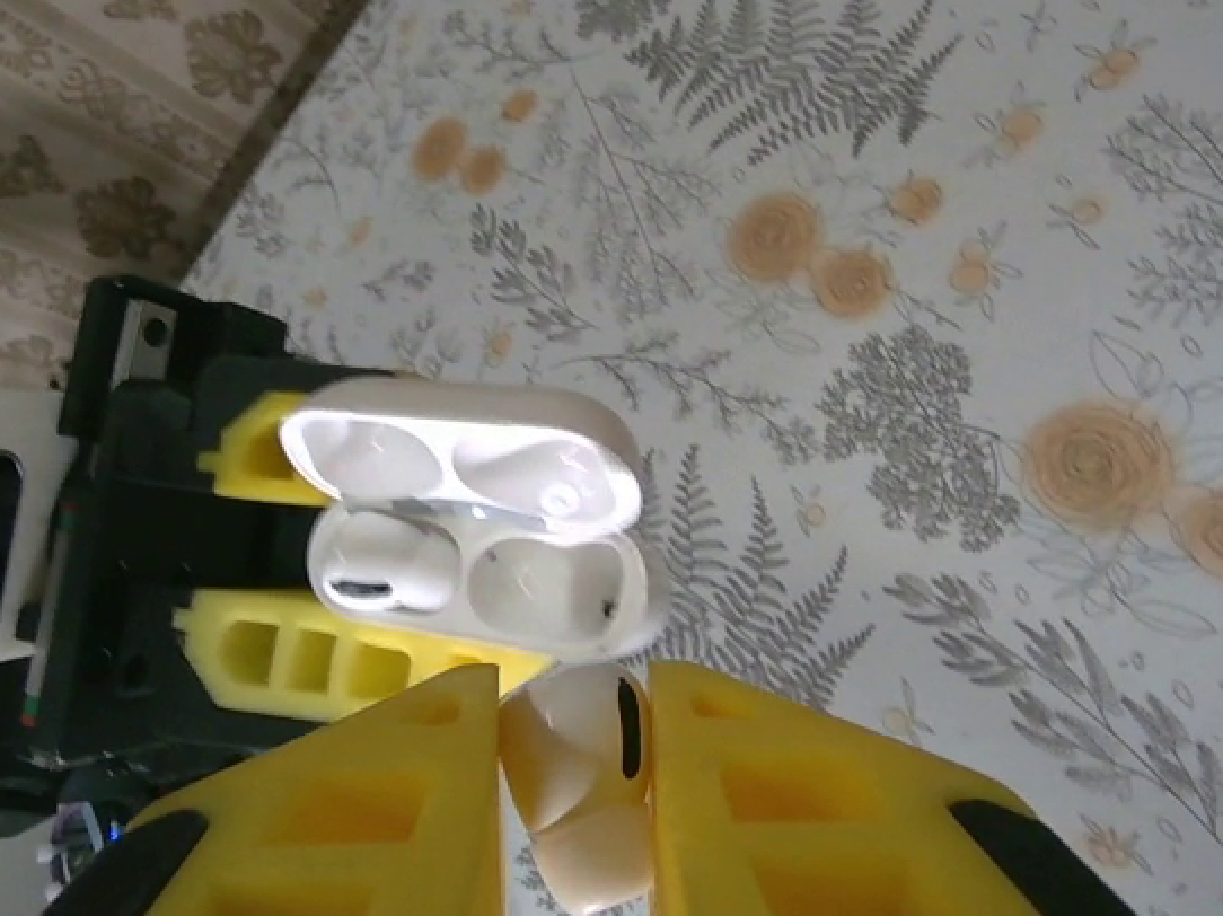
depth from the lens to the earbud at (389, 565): 13.7 cm
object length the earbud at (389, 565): 2.1 cm
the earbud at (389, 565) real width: 1.4 cm
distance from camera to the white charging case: 13.3 cm
